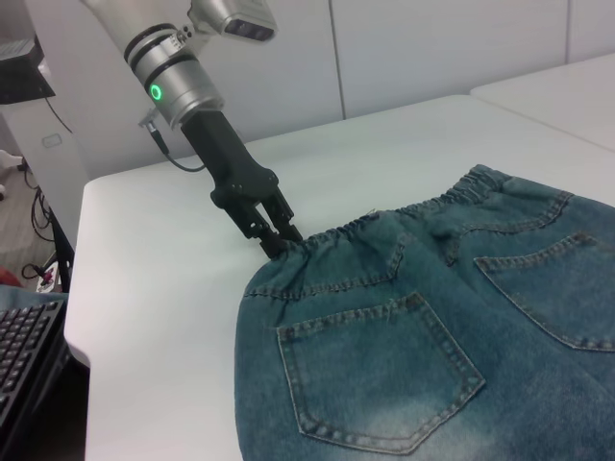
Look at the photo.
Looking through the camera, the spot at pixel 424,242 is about 52.7 cm away.
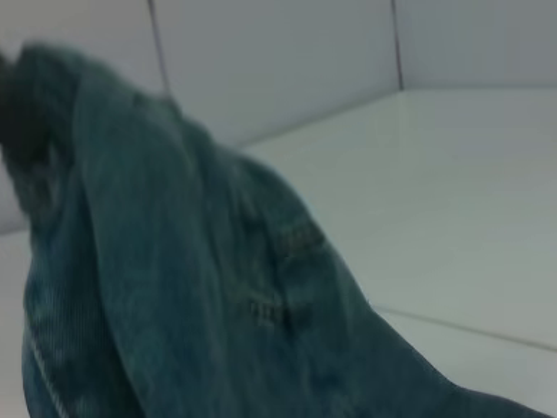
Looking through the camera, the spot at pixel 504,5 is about 104.6 cm away.
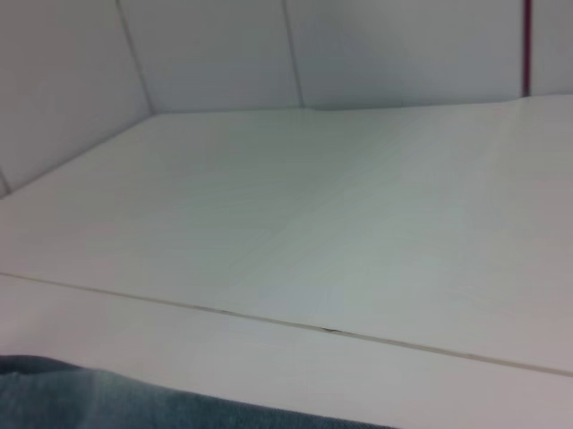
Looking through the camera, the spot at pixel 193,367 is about 45.4 cm away.
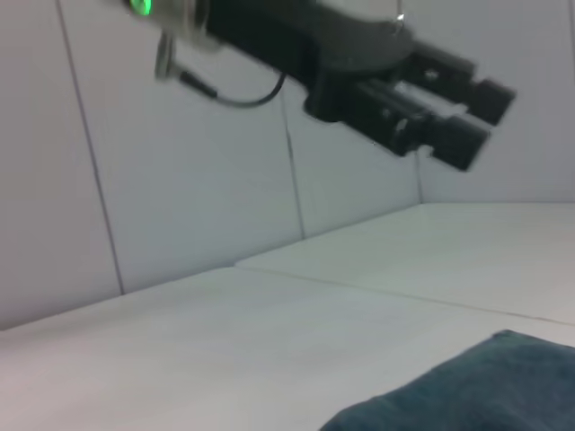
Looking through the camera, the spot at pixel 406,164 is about 129.5 cm away.
